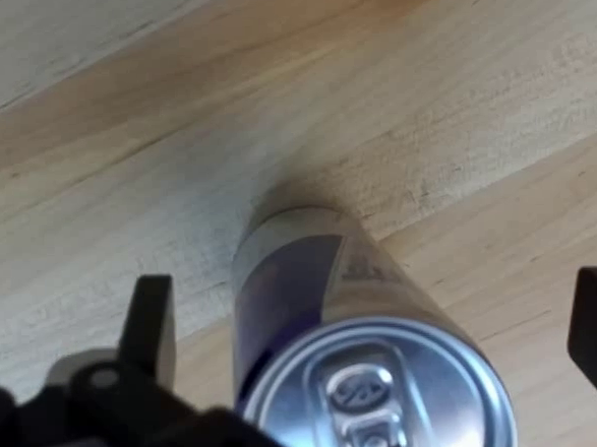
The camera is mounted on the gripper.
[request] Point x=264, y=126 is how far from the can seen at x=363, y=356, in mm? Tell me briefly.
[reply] The distance from the can seen at x=363, y=356 to point x=264, y=126 is 129mm.
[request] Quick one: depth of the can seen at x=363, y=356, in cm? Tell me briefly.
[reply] Seen from the camera, the can seen at x=363, y=356 lies at a depth of 13.7cm.
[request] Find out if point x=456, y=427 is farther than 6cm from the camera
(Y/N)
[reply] Y
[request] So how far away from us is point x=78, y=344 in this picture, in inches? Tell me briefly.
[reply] The estimated depth of point x=78, y=344 from the camera is 10.1in.
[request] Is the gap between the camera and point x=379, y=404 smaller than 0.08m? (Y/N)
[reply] N
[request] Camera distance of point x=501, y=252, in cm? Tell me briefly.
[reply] Looking through the camera, point x=501, y=252 is about 26.7cm away.
